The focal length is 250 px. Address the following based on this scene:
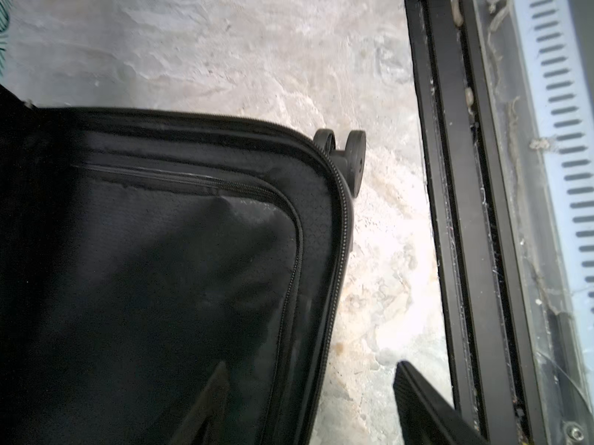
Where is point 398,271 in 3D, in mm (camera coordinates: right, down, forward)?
(100, 45, 240)

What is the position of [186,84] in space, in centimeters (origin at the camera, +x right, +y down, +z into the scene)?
(-14.7, -17.2, 34.3)

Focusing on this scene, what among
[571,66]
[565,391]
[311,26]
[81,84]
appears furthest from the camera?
[81,84]

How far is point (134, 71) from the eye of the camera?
381 millimetres

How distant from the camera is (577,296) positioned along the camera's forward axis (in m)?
0.181

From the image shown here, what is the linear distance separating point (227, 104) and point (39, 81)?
15.90 inches

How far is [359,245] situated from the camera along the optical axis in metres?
0.252

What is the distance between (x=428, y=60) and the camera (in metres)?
0.245

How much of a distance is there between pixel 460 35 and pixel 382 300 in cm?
25.6

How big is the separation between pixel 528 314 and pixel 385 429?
0.524 feet

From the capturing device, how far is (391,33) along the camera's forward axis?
25.9cm

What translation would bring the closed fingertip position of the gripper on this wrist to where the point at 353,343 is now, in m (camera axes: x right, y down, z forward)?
(0.052, 0.062, 0.152)

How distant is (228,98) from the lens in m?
0.317

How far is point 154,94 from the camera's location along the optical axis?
361 mm

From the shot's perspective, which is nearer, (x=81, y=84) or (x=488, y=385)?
(x=488, y=385)

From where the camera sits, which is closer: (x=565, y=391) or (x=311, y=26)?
(x=565, y=391)

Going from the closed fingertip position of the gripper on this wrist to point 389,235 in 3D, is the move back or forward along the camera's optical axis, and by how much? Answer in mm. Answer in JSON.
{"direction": "forward", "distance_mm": 150}

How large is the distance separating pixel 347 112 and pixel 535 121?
0.165m

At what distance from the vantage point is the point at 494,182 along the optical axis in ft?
0.687

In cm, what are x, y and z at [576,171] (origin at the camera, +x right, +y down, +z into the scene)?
(22.7, -3.9, 19.0)

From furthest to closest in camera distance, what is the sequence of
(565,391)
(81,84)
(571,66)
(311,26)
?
(81,84)
(311,26)
(571,66)
(565,391)

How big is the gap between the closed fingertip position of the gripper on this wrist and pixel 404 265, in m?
0.176

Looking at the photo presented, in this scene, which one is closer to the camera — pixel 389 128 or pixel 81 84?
pixel 389 128

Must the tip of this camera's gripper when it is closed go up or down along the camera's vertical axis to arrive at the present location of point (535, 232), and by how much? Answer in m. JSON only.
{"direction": "up", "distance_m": 0.043}

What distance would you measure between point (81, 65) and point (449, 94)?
547 millimetres

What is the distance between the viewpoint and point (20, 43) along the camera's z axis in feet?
1.642

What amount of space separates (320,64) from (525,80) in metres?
0.194
